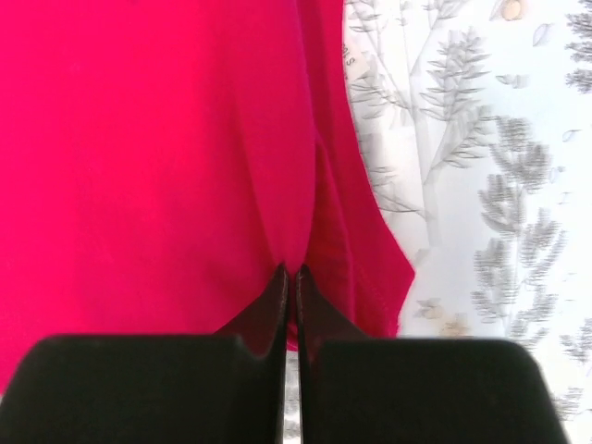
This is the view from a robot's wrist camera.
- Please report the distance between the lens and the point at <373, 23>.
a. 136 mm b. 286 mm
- a
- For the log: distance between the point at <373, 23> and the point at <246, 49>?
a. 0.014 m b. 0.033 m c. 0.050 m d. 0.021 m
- c
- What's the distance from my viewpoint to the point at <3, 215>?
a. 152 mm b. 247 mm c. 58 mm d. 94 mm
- a
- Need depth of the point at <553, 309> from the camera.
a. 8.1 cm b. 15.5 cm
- b
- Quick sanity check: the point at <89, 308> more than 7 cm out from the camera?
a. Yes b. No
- a
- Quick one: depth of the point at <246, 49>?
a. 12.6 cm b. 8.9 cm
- a
